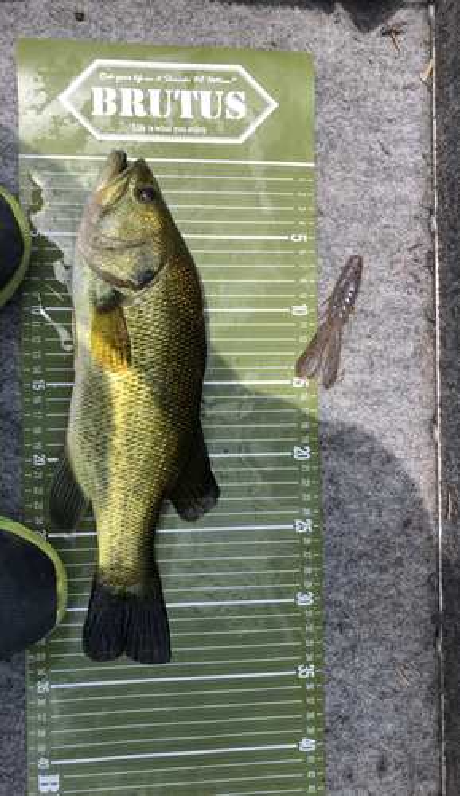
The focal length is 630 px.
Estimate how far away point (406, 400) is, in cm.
47.8
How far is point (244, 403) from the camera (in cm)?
45.7
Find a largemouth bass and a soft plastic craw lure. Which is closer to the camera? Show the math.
Largemouth bass: pixel (131, 403), depth: about 38.9 cm
Soft plastic craw lure: pixel (331, 327), depth: about 46.7 cm
Comparison: 38.9 < 46.7
Closer to the camera: largemouth bass
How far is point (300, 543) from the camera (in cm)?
46.0
